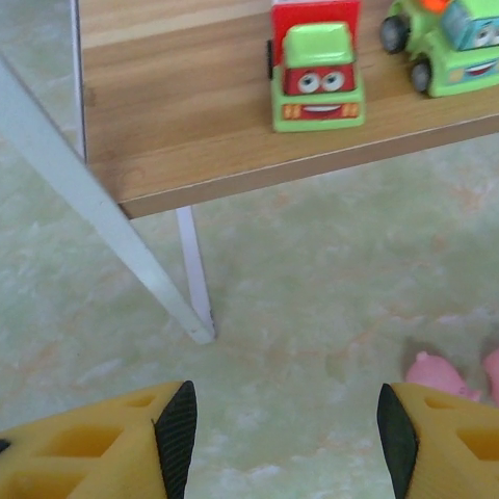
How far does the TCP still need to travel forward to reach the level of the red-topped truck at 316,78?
6 centimeters
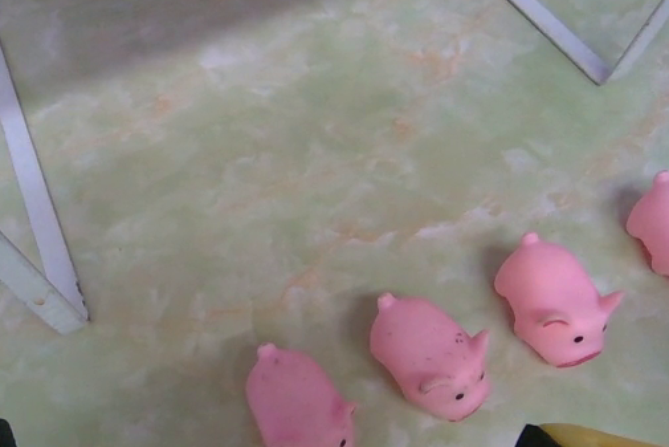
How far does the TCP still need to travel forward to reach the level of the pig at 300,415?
5 centimeters
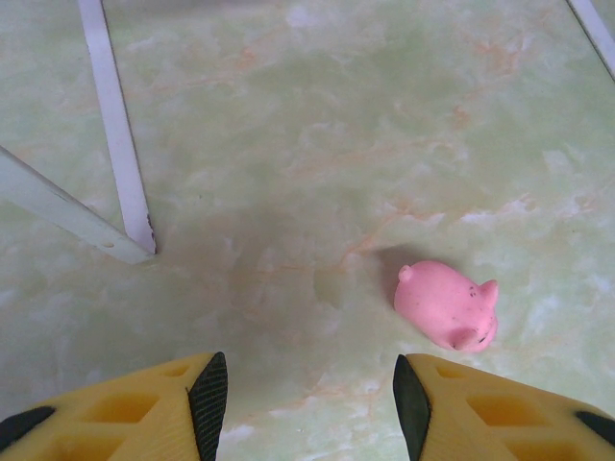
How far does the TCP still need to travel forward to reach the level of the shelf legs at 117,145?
12 centimeters
